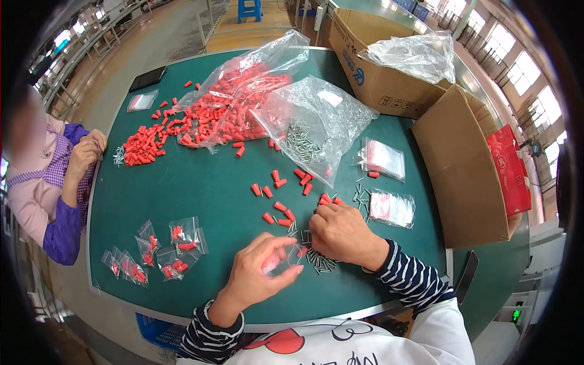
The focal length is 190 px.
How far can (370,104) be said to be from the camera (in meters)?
0.406

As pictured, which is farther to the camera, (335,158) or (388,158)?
(388,158)

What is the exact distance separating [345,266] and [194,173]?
14.09 inches

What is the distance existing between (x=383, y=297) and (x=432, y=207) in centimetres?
25.4

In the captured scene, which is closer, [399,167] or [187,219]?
[187,219]

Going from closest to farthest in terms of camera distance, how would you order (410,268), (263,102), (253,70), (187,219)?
(410,268) → (187,219) → (263,102) → (253,70)

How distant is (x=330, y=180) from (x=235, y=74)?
1.141 feet

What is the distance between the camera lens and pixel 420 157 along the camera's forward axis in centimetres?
40.5

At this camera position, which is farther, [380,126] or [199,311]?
[380,126]

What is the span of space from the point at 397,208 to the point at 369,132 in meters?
0.195

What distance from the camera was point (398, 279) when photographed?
228 millimetres

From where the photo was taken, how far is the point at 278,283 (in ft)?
0.763

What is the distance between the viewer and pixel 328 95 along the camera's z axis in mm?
374

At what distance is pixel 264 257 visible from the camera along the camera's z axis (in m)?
0.236

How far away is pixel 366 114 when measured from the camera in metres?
0.399

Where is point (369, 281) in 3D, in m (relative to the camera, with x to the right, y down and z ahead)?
(0.159, 0.184, 0.302)

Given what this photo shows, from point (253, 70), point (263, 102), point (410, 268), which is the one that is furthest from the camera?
point (253, 70)

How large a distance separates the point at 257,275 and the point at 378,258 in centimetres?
17.6

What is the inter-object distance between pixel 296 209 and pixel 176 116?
0.386m

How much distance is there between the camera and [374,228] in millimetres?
346

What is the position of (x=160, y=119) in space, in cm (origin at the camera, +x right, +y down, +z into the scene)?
(-34.2, -18.1, 40.0)

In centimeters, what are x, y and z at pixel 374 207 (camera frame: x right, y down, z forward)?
(17.7, 4.3, 34.6)

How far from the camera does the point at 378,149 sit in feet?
1.232
